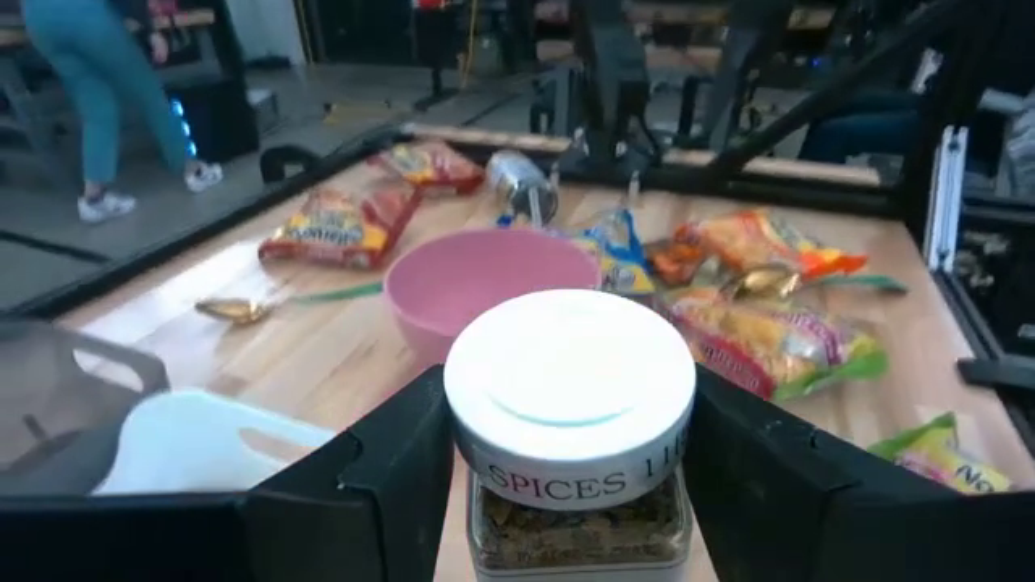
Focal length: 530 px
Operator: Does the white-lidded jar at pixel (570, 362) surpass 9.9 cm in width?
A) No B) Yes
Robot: A
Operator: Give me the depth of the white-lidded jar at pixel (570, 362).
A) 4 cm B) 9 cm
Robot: B
